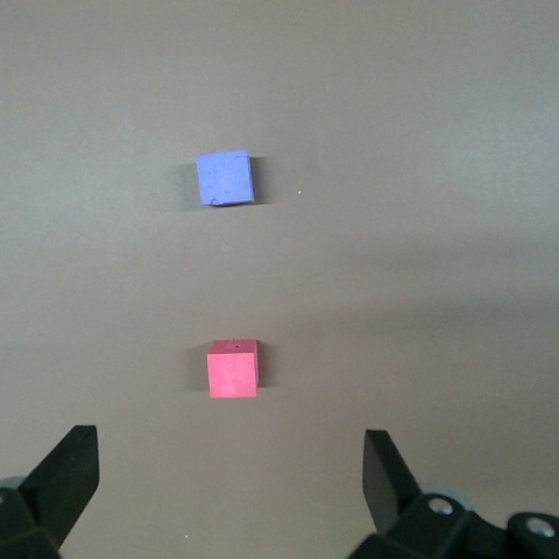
In this camera frame, is the blue cube located at (226,179) above or below where the gripper is pointing, i.e. should it move up or down? Tell me briefly.
Up from the camera's view.
In the direction the gripper is pointing, how far off is the blue cube located at (226,179)? Tell me briefly.
Still 386 millimeters.
If the gripper moves 300 millimeters in the direction it points, is it still short of the red cube located at (233,368), or not? Answer yes or no.
Yes
Does the blue cube located at (226,179) appear on the left or right relative to the tool tip? Tell me briefly.
left
Is the closest approach of the TCP's axis to the red cube located at (233,368) within 50 millimeters? Answer yes or no.
No
